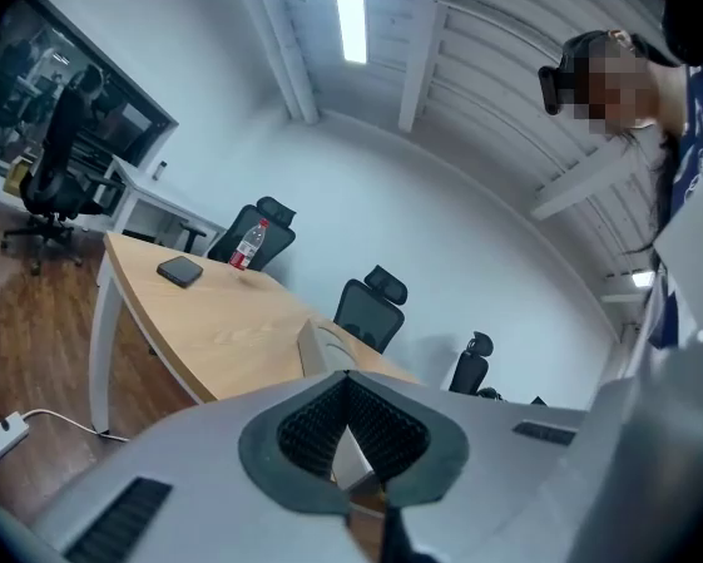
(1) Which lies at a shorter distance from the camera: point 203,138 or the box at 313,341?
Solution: That would be the box at 313,341.
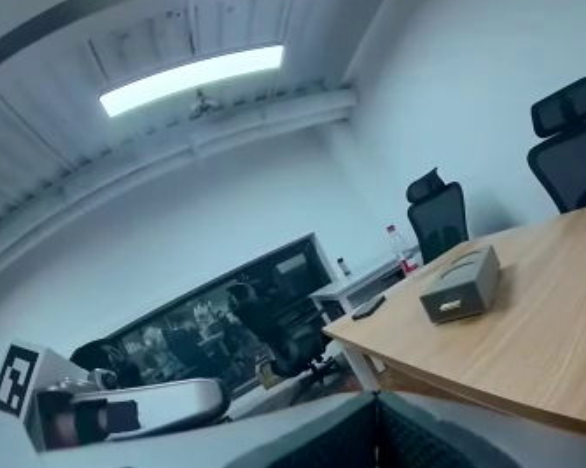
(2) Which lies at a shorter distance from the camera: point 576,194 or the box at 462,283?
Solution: That would be the box at 462,283.
